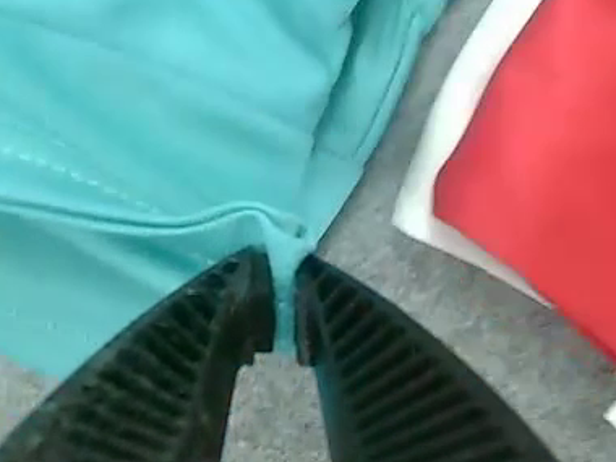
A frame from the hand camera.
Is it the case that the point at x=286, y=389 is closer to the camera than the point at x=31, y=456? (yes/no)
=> No.
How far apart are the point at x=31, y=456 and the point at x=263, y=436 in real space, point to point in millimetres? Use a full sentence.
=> distance from the point at x=31, y=456 to the point at x=263, y=436 is roughly 147 mm
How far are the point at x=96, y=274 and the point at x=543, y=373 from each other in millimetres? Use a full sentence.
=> The straight-line distance between the point at x=96, y=274 and the point at x=543, y=373 is 139 mm.
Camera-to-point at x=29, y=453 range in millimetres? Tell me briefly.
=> The depth of the point at x=29, y=453 is 89 mm.
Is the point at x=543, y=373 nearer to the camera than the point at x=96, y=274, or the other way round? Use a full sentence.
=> Out of the point at x=96, y=274 and the point at x=543, y=373, closest to the camera is the point at x=96, y=274.
